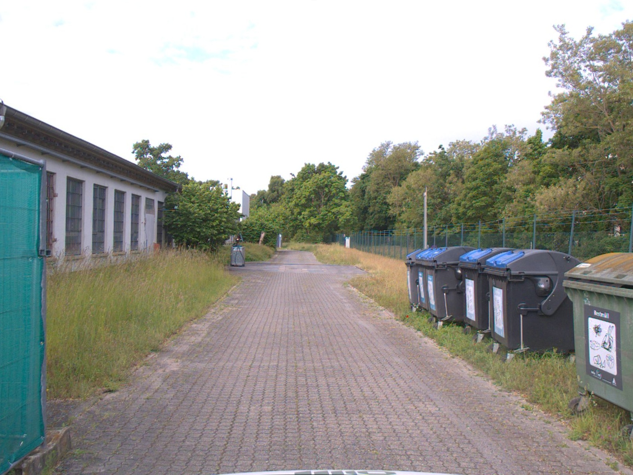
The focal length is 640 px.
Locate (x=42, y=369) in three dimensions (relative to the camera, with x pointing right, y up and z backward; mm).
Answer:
(-1832, -840, -4260)

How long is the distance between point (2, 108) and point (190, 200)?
61.9 ft

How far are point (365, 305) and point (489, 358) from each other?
878 centimetres

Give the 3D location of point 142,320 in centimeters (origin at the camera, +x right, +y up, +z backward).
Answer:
(-292, -133, -1071)

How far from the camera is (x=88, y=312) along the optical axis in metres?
8.67

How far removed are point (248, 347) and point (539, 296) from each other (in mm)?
4318

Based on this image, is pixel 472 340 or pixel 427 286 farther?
pixel 427 286

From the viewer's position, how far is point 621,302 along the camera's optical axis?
16.7 ft

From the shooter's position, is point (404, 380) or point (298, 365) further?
point (298, 365)

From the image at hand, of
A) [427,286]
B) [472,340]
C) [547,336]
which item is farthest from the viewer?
[427,286]

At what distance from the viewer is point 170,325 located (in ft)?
35.5

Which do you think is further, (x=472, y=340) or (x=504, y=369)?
(x=472, y=340)

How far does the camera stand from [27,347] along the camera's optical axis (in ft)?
13.2

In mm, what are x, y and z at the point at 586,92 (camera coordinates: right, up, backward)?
(17126, 8797, -40639)

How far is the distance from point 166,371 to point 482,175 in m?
57.3

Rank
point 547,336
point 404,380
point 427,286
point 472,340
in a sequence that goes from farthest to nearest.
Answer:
1. point 427,286
2. point 472,340
3. point 547,336
4. point 404,380

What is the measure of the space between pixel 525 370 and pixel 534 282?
1.11 metres

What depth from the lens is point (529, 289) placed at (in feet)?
26.1

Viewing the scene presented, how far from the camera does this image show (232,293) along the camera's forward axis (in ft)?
65.3

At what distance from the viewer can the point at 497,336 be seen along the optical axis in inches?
348

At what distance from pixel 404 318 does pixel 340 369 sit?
19.9 feet

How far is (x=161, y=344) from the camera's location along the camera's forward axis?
905 cm

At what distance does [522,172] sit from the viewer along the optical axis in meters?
55.5
